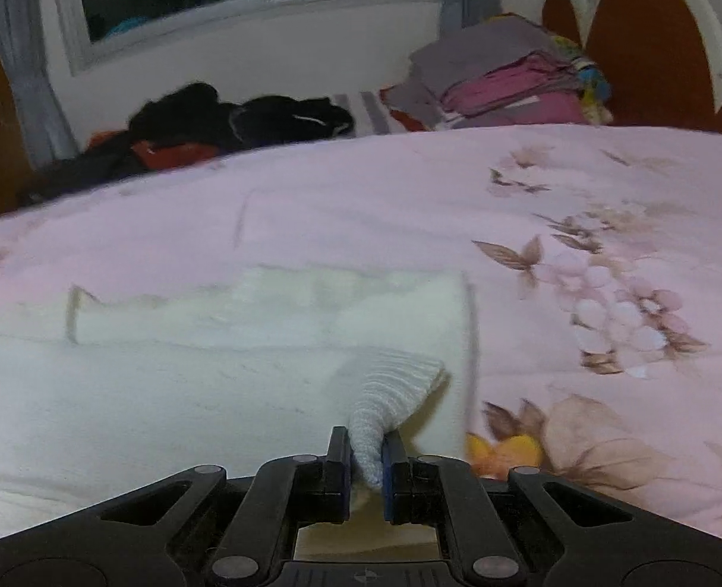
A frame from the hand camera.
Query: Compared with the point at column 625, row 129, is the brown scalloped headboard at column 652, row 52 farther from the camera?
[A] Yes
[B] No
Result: A
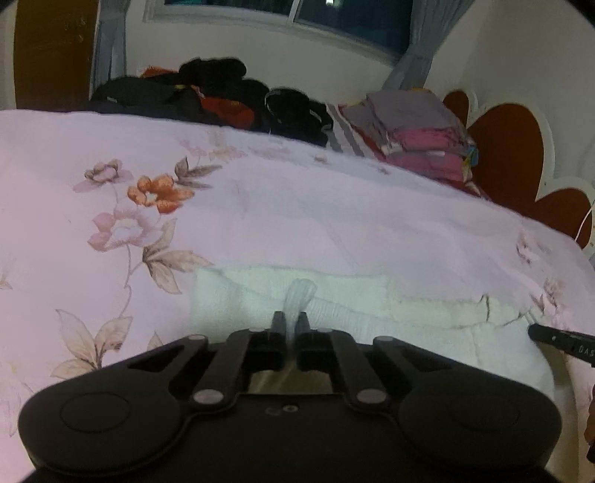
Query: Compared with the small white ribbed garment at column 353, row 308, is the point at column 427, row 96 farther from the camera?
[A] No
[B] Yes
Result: B
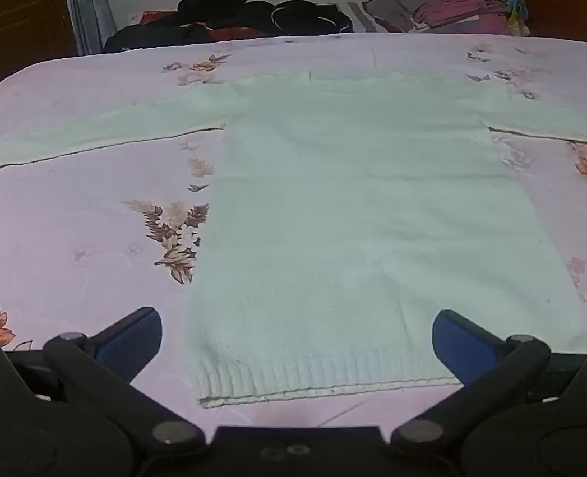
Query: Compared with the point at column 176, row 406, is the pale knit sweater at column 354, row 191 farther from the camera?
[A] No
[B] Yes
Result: B
